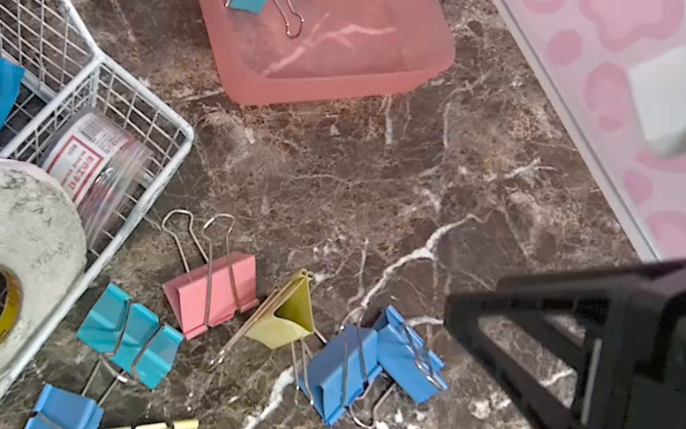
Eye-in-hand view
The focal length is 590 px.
- What distance is pixel (48,148) from the camera at?
A: 467 millimeters
B: 266 millimeters
C: 1439 millimeters
D: 820 millimeters
- B
- What distance is the storage box @ (361,63) from the camera at?
A: 985 millimeters
B: 465 millimeters
C: 677 millimeters
D: 1433 millimeters
- B
- What distance is pixel (612,161) from the camera at?
A: 423 millimeters
B: 658 millimeters
- B
- What distance is pixel (401,400) from the camera at?
A: 844 millimeters
B: 389 millimeters
- B
- What distance is pixel (170,266) from the camera at?
A: 340 millimeters
B: 676 millimeters
C: 171 millimeters
- A
- What distance is pixel (225,381) from the camera at?
A: 335 millimeters
B: 606 millimeters
- A
- I want to know how far pixel (3,67) is from the camera.
A: 514 millimeters
B: 307 millimeters
- B
